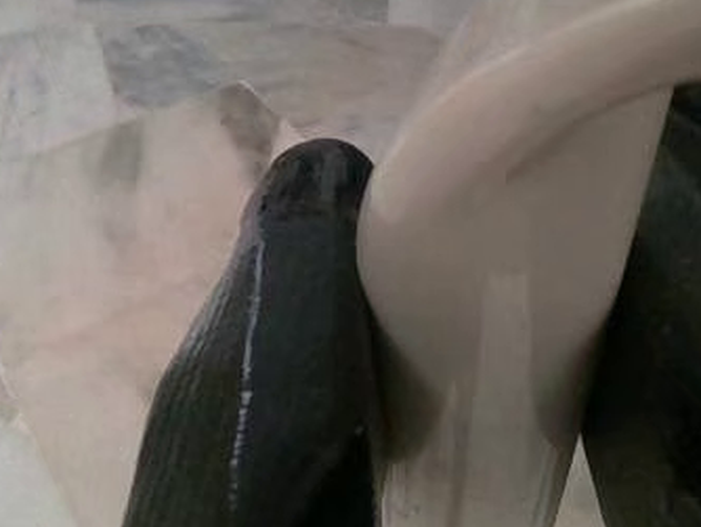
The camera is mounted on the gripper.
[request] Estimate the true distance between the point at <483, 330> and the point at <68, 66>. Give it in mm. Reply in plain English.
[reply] Straight-line distance, the point at <483, 330> to the point at <68, 66>: 1290 millimeters.
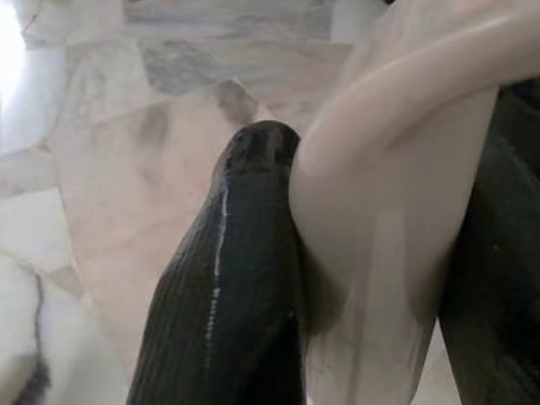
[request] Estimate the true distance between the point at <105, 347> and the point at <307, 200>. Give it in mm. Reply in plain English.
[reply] Straight-line distance, the point at <105, 347> to the point at <307, 200>: 824 millimeters.
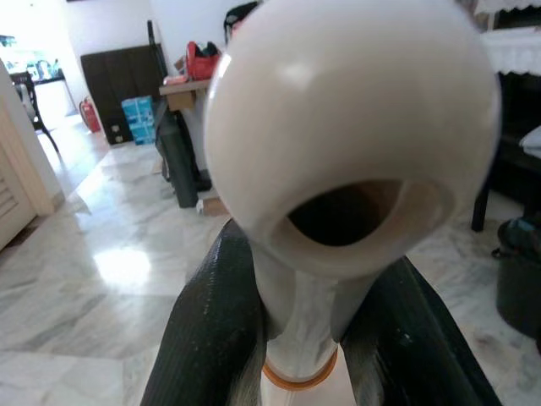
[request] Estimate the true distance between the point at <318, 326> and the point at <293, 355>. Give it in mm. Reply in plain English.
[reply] Straight-line distance, the point at <318, 326> to the point at <293, 355>: 22 millimeters.
